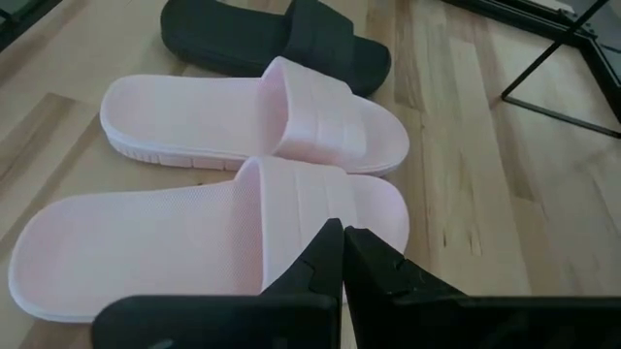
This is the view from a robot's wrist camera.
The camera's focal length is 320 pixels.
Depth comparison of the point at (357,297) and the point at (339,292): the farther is the point at (357,297).
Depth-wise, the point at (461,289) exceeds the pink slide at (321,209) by 5.6 cm.
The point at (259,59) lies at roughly 30.2 cm from the camera.
